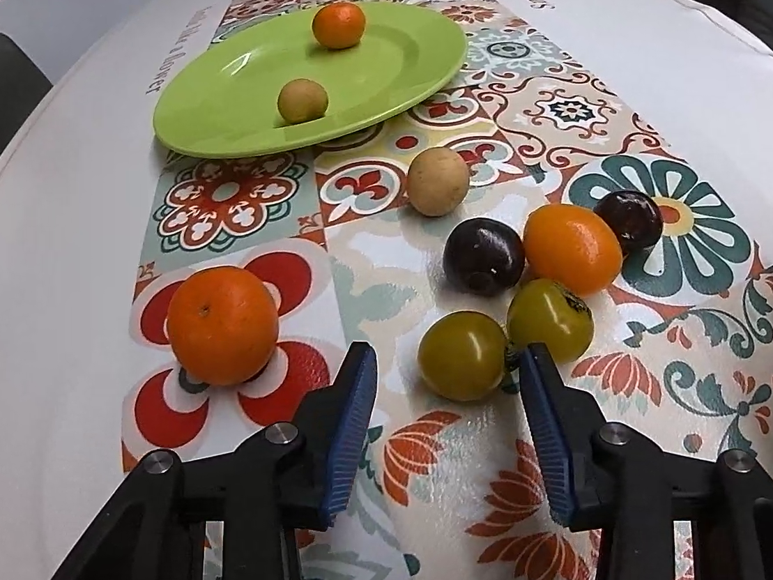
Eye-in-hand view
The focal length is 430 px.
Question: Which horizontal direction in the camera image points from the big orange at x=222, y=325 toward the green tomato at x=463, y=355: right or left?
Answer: right

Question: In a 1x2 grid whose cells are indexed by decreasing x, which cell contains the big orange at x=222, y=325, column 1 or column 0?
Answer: column 1

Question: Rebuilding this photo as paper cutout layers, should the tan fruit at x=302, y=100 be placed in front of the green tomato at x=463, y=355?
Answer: no

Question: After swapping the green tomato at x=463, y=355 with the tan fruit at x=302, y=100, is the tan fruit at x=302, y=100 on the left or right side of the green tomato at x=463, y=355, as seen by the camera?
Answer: right

